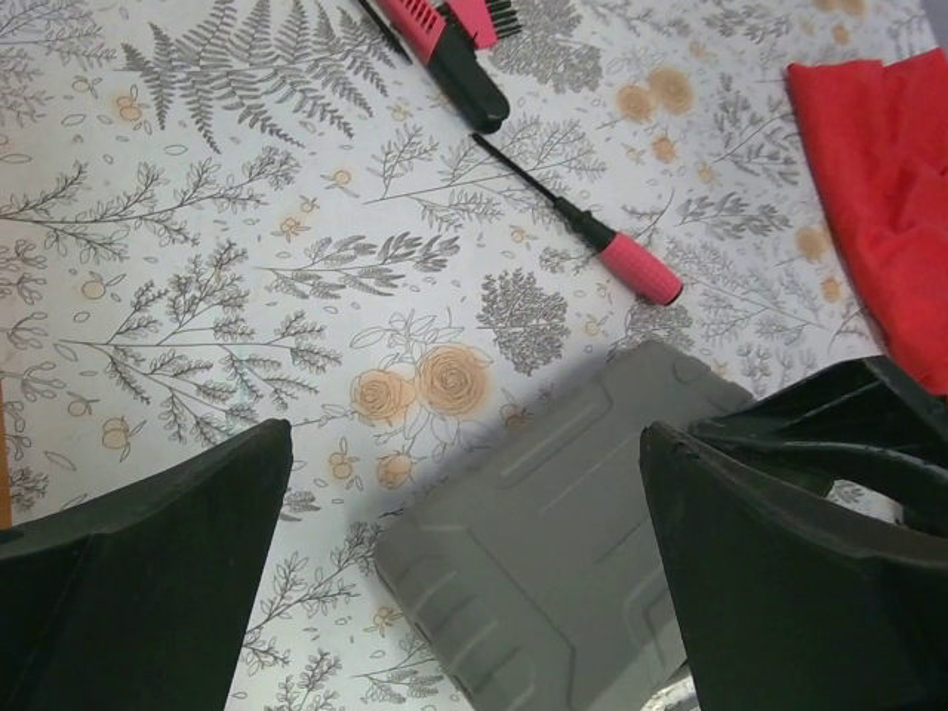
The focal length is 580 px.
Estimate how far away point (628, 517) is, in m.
0.268
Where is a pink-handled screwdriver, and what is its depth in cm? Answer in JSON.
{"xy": [627, 259], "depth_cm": 35.3}
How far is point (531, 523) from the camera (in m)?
0.260
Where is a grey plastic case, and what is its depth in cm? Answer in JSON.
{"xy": [525, 566], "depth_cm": 24.9}
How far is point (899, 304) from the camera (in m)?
0.432
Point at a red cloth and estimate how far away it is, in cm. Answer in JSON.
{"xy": [874, 119], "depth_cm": 46.5}
